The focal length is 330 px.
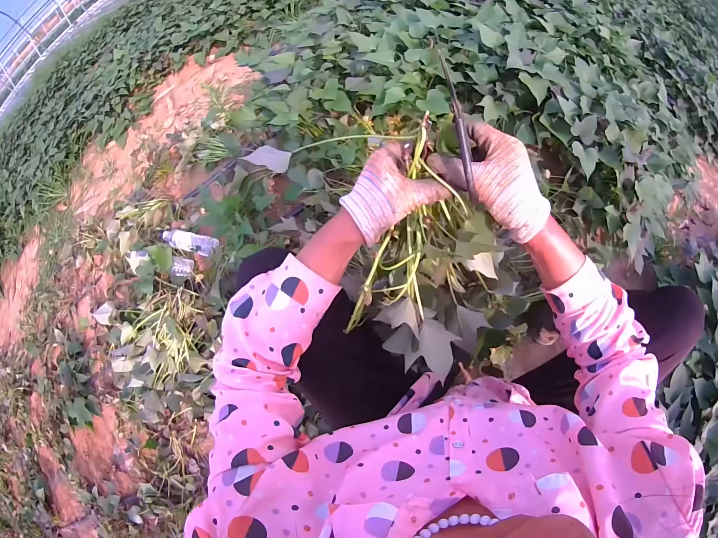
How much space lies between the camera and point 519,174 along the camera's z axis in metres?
0.28

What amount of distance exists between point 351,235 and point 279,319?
4.58 inches

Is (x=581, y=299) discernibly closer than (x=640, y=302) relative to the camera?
Yes

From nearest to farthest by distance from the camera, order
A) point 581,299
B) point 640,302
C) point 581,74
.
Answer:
point 581,299, point 640,302, point 581,74

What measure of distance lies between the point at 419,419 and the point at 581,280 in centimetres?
23.2

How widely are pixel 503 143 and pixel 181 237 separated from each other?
1036 mm

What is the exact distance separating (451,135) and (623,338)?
0.29 meters

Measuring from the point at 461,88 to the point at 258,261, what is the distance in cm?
79.3

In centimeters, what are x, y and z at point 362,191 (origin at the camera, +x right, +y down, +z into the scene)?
(0.4, -7.9, 33.2)

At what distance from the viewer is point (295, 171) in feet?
2.73

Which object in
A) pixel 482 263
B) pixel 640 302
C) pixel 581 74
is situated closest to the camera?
pixel 482 263

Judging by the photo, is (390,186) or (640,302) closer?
(390,186)

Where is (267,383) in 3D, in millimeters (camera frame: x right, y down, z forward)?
(-98, 121, 329)

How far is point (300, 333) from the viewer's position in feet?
1.18

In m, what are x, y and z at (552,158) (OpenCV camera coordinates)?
(0.627, -0.362, 0.900)

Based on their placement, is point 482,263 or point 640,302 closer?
point 482,263

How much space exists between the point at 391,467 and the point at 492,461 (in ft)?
0.32

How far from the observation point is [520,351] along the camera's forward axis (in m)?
0.78

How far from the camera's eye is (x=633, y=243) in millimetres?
676

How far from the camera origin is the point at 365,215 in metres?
0.33

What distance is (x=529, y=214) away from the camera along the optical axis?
286mm

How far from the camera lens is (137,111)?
5.006ft

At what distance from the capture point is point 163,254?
2.918 ft
